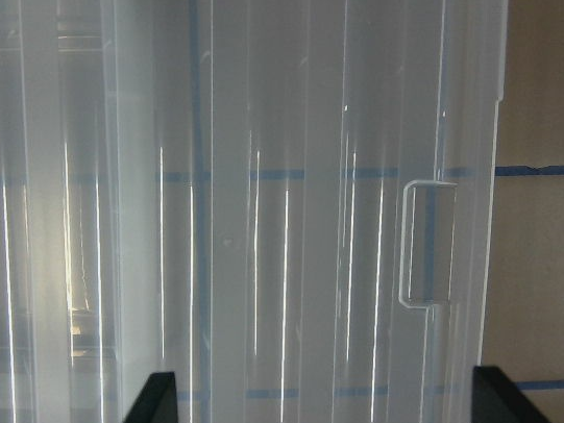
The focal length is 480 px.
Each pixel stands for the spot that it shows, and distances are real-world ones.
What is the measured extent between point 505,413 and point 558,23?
0.49m

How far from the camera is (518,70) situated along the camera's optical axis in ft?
1.61

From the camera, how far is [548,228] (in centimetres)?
51.5

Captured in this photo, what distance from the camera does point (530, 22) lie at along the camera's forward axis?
48.6 centimetres

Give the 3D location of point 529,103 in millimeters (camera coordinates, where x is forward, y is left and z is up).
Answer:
(497, -255, 112)

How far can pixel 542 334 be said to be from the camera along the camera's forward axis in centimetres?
53.2

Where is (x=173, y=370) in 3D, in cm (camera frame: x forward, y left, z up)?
(43.5, 9.7, -14.2)

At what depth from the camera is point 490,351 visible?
0.53 m

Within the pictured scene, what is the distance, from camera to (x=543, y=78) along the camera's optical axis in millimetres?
493

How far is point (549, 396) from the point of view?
54.3 cm

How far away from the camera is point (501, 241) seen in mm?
516

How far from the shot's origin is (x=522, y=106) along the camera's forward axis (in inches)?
19.57

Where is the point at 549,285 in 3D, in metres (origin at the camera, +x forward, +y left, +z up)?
(0.524, -0.291, -0.081)
